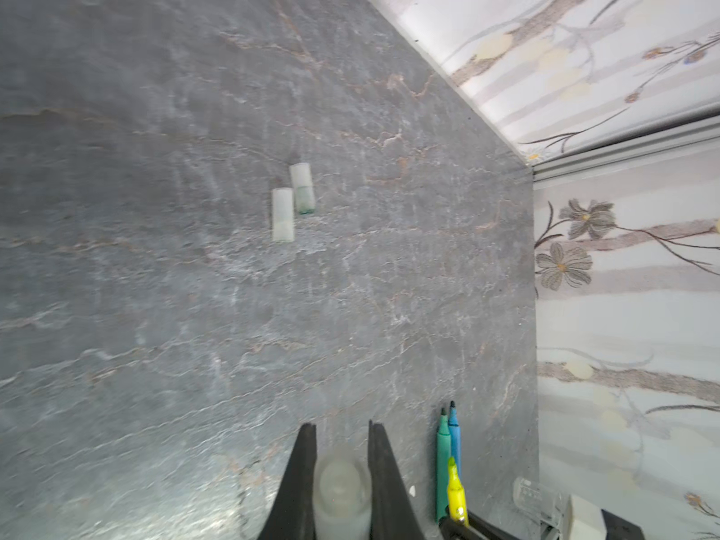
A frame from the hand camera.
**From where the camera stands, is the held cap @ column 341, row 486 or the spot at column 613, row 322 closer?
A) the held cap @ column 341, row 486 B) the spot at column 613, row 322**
A)

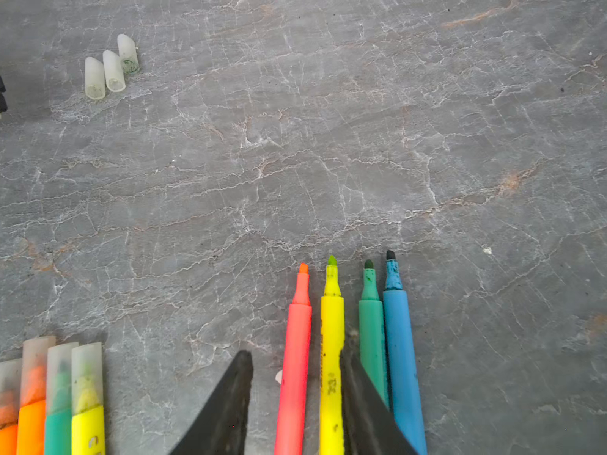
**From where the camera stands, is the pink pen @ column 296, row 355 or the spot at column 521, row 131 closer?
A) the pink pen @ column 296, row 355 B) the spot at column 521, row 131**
A)

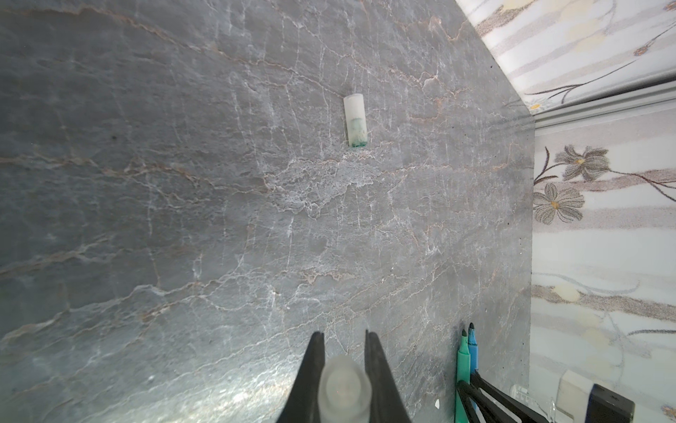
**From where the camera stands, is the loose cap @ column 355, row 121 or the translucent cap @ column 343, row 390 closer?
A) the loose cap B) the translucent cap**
B)

